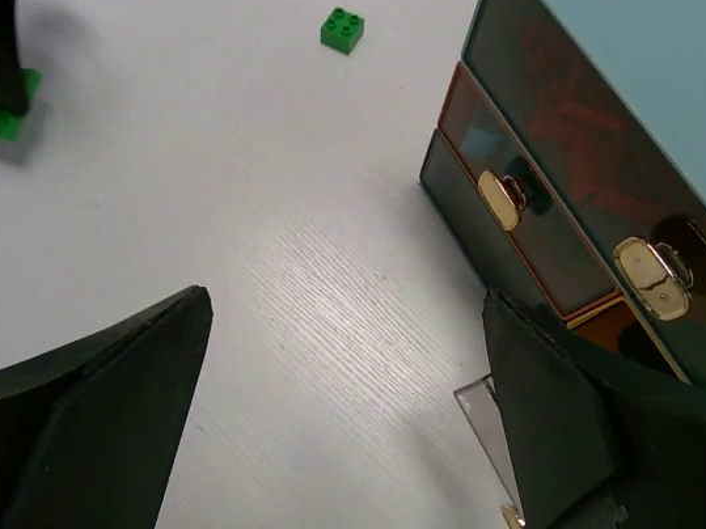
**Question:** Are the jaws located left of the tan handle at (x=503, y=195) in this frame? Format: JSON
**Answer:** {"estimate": true}

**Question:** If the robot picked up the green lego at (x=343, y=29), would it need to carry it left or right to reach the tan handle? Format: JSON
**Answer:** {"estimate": "right"}

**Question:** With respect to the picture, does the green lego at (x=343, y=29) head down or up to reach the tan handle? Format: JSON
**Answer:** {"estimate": "down"}

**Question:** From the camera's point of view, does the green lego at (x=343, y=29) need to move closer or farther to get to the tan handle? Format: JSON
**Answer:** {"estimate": "closer"}

